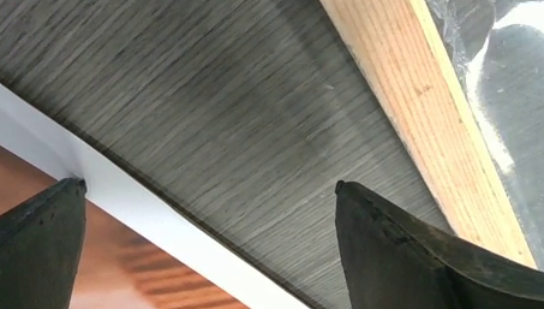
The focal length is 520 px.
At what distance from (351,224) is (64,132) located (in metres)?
0.08

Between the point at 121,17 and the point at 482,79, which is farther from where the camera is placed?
the point at 482,79

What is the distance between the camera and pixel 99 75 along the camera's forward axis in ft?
0.41

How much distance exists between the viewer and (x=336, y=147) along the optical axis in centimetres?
15.6

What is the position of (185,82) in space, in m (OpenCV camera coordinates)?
(-0.022, -0.018, 0.130)

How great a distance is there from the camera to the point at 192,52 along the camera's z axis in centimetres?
12.5

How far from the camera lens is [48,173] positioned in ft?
0.46

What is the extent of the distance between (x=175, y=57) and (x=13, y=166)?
55mm

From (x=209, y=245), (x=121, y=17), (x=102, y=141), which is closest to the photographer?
(x=121, y=17)

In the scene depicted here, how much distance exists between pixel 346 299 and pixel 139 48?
0.14 metres

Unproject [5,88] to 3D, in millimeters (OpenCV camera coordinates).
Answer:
(-65, -16, 119)

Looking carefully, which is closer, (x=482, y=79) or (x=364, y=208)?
(x=364, y=208)

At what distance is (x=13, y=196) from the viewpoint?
0.468 ft

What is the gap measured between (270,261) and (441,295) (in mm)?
111

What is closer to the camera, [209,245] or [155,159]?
[155,159]

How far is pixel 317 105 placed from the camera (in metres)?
0.14

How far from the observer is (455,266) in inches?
3.42

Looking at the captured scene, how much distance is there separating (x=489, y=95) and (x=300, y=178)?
58 mm

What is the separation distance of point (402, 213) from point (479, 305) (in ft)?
0.15

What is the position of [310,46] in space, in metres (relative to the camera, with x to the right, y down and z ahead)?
(0.009, -0.027, 0.130)

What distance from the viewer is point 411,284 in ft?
0.31

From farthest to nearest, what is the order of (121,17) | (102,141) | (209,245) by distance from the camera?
(209,245) → (102,141) → (121,17)

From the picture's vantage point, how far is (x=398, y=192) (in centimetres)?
17.7
